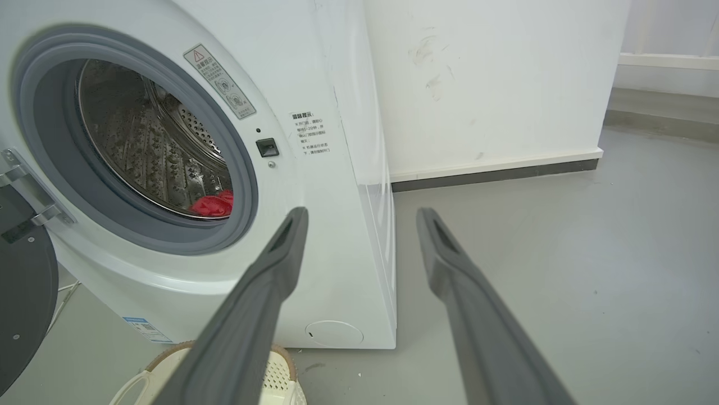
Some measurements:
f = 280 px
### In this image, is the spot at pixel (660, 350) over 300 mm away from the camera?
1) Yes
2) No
1) Yes

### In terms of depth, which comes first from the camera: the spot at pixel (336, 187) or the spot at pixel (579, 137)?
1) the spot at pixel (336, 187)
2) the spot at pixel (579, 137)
1) the spot at pixel (336, 187)

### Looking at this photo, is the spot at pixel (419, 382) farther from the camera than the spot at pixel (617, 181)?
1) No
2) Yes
1) No

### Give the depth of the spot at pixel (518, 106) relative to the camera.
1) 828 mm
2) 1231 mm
1) 828 mm

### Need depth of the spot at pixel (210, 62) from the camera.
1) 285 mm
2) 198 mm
1) 285 mm

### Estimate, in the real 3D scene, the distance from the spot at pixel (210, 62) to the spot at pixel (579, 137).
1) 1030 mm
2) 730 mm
1) 1030 mm

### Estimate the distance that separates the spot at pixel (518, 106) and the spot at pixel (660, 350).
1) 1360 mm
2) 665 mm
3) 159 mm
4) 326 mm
2) 665 mm

